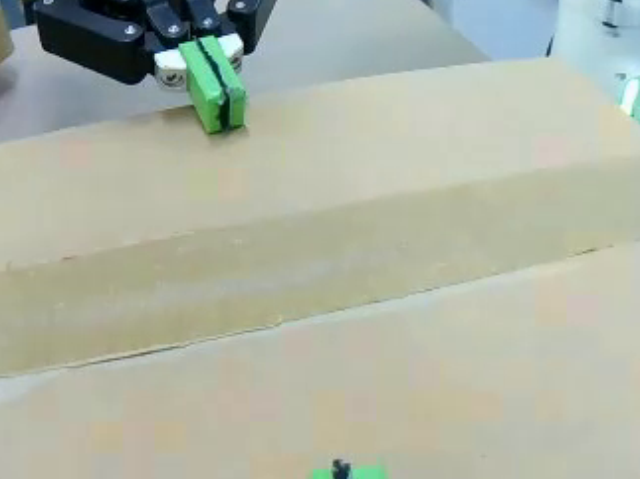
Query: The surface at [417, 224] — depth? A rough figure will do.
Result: 24 centimeters.
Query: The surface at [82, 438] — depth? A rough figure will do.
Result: 18 centimeters.
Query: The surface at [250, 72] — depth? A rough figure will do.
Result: 58 centimeters.
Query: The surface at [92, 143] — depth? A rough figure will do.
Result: 29 centimeters.
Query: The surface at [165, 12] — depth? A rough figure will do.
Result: 30 centimeters.
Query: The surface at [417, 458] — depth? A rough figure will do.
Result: 17 centimeters.
